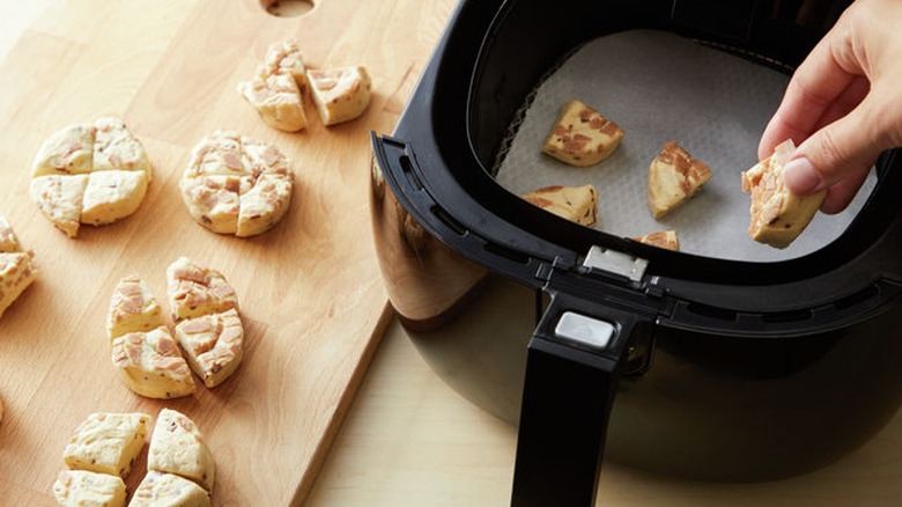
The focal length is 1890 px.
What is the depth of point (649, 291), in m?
0.81
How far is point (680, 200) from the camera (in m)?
0.95
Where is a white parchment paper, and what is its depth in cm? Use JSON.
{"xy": [653, 117], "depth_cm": 100.2}
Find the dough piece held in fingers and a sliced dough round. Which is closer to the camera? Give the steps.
Dough piece held in fingers: pixel (777, 200), depth ≈ 84.4 cm
Sliced dough round: pixel (90, 175), depth ≈ 102.9 cm
Compare the depths: 84.4 < 102.9
Closer: dough piece held in fingers
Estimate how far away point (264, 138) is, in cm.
106.4
